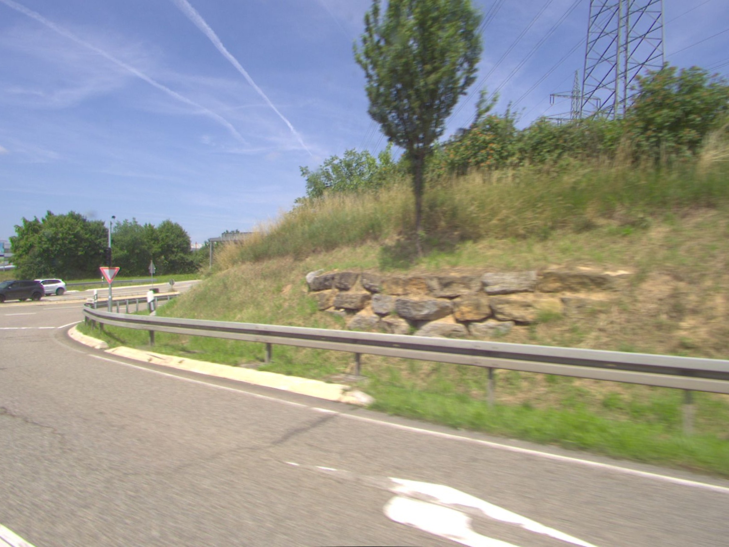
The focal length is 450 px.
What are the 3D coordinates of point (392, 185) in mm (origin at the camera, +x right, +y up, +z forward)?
(938, 2767, 14660)

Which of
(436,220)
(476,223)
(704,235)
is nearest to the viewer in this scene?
(704,235)

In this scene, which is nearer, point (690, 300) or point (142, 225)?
point (690, 300)

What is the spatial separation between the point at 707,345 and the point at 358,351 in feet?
15.4

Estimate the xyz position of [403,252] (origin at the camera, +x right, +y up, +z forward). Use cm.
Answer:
(92, 48, 1069)

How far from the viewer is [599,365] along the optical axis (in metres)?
4.77

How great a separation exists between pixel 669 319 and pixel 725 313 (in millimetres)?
649

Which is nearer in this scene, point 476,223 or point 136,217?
point 476,223

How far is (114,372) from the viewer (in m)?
7.86

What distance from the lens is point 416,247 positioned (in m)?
10.1

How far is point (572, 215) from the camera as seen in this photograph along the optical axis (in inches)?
355

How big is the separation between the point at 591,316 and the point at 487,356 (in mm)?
2608

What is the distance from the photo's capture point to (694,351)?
5920 millimetres

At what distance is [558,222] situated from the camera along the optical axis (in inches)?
361

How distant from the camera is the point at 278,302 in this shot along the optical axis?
1204 centimetres

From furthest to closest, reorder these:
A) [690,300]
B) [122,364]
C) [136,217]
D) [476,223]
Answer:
[136,217] > [476,223] > [122,364] > [690,300]

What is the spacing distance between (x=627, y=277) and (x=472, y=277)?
2.42 m

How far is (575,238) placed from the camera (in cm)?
858

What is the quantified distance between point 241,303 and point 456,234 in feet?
22.7

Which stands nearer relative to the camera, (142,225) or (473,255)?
(473,255)

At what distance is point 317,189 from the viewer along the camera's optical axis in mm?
24478

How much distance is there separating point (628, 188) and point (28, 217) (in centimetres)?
7380

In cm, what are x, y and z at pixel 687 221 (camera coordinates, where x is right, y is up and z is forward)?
(576, 89, 795)
